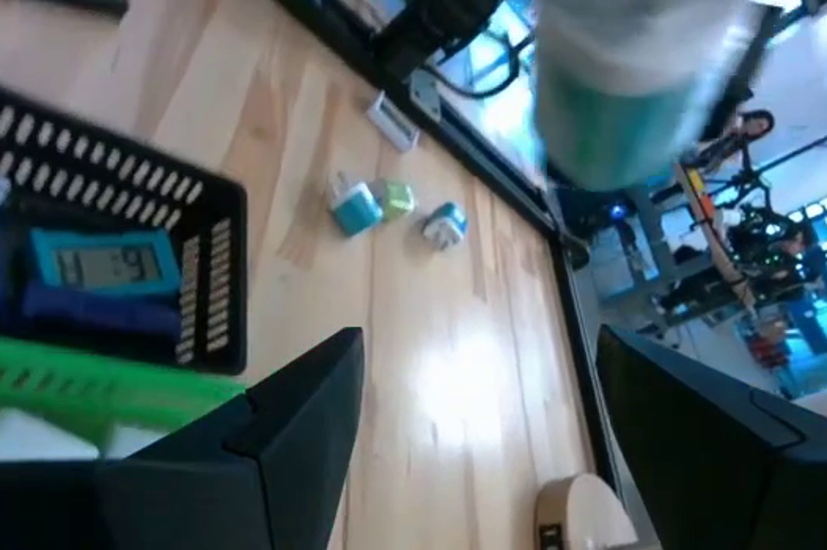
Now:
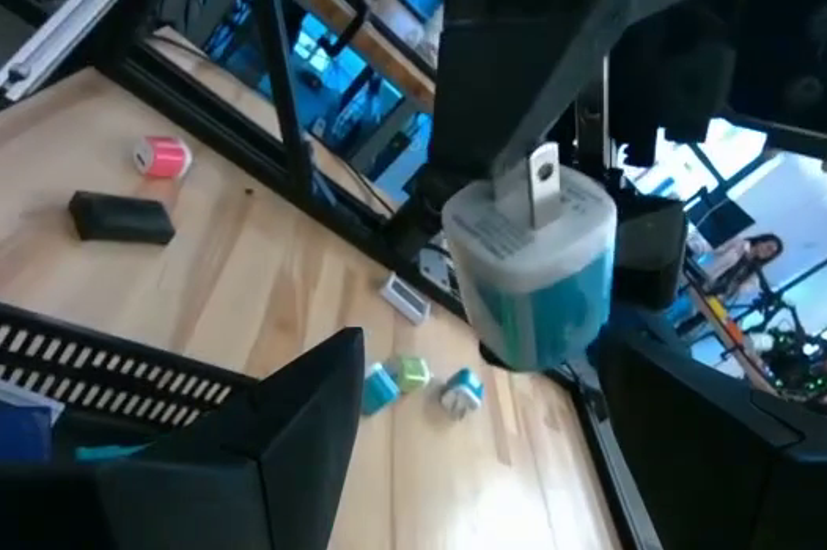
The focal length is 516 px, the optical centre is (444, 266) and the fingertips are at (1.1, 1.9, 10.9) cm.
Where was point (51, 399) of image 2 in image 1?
out of view
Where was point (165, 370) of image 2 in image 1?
[126, 157]
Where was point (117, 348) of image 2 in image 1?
[70, 125]
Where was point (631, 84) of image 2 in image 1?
out of view
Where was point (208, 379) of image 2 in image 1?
[176, 173]
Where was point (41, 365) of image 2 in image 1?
out of view
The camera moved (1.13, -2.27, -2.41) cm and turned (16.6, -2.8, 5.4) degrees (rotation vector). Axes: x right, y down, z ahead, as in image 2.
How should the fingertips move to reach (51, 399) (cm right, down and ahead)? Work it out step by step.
Match in image 1: out of view, so can't triangulate
Depth by eye: about 25.3 cm
Right of the camera: about -19.6 cm
Down from the camera: about 6.7 cm
From the fingertips = (right, down, depth) - fingertips = (-19.6, 6.7, 25.3) - (1.1, 1.9, 10.9) = (-20.7, 4.8, 14.4) cm
Between the fingers? no
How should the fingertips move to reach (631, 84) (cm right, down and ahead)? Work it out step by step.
Match in image 1: out of view, so can't triangulate
Depth by eye: about 14.6 cm
Right of the camera = (x - centre x) * depth / focal length = (631 - 444) * 14.6 / 516 = 5.3 cm
Down from the camera = (y - centre y) * depth / focal length = (84 - 266) * 14.6 / 516 = -5.1 cm
From the fingertips = (right, down, depth) - fingertips = (5.3, -5.1, 14.6) - (1.1, 1.9, 10.9) = (4.2, -7.0, 3.7) cm
Between the fingers? no
